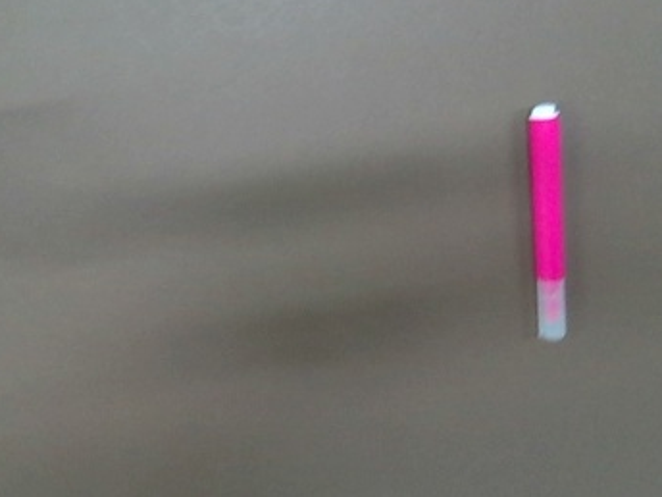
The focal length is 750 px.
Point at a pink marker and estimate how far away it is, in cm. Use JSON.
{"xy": [545, 118], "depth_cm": 39.4}
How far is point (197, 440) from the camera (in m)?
0.46
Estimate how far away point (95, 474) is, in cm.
46.2
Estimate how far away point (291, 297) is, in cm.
42.9
